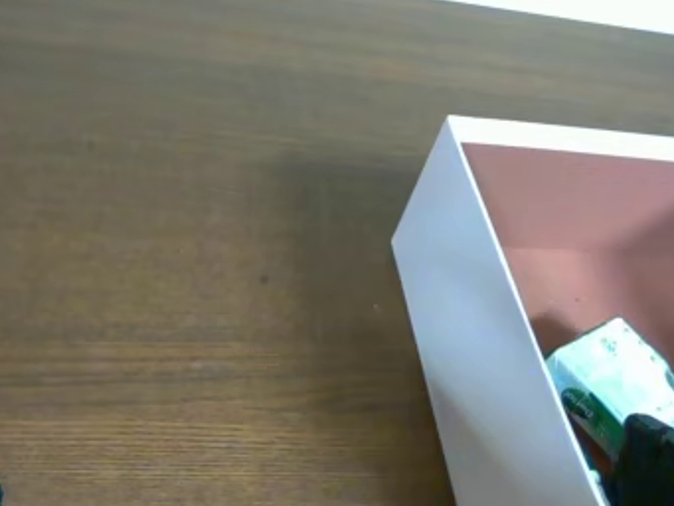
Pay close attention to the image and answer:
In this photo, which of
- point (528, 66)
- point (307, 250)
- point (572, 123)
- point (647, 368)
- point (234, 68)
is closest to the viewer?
point (647, 368)

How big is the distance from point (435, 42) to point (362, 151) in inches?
6.96

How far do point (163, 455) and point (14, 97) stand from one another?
9.97 inches

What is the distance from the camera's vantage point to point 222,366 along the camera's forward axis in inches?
11.78

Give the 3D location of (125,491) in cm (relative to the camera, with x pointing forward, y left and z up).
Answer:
(25.3, 8.4, -9.4)

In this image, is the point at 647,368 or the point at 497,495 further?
the point at 647,368

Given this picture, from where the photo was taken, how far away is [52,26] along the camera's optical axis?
44.3cm

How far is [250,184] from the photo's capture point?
0.38m

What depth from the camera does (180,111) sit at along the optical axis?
41.4 centimetres

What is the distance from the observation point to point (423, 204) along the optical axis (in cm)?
32.8

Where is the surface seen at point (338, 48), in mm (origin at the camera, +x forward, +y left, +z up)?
(509, -1, 164)

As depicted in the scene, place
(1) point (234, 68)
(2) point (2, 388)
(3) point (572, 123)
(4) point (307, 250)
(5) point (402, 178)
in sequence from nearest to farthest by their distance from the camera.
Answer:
(2) point (2, 388) < (4) point (307, 250) < (5) point (402, 178) < (1) point (234, 68) < (3) point (572, 123)

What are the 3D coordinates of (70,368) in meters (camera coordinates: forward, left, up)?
(0.281, 0.119, -0.051)

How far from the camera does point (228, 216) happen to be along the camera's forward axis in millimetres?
362

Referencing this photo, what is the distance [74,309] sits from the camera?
0.30 meters

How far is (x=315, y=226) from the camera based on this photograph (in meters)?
0.37

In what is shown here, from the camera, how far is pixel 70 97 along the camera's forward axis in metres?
0.40

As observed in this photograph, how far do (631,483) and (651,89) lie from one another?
0.57 metres

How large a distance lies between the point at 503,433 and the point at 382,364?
0.285 feet

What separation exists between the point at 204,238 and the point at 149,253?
31mm

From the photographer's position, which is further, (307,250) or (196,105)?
(196,105)

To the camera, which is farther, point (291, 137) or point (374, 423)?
point (291, 137)

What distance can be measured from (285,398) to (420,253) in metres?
0.10
